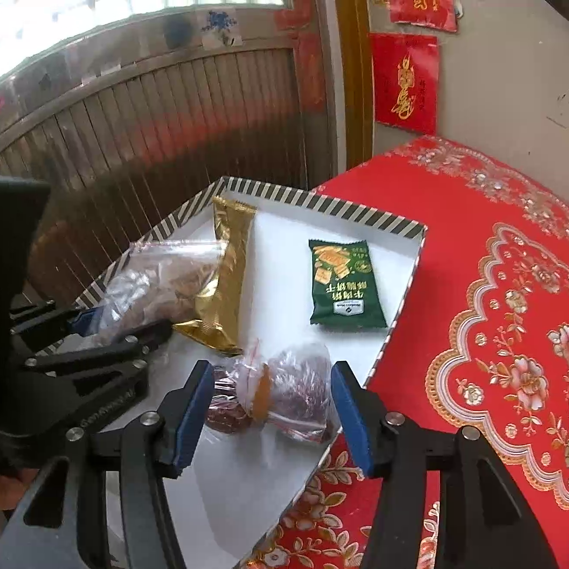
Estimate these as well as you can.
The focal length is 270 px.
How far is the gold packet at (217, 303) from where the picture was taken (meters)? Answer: 0.172 m
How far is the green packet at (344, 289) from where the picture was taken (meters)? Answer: 0.190 m
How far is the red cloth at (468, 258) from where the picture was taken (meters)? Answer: 0.212 m
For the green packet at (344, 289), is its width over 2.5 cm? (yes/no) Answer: Yes
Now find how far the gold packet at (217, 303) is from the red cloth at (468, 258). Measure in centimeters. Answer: 23.5 cm
